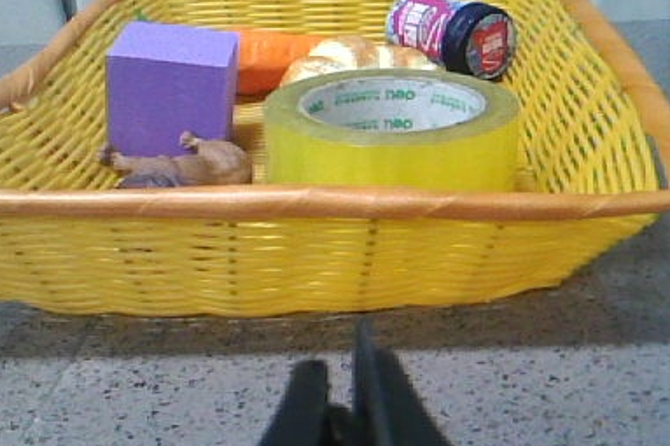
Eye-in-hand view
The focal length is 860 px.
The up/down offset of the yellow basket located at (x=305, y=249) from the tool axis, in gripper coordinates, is 5.1cm down.
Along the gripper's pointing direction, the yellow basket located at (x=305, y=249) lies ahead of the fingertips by 16.7cm.
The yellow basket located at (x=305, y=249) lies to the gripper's left.
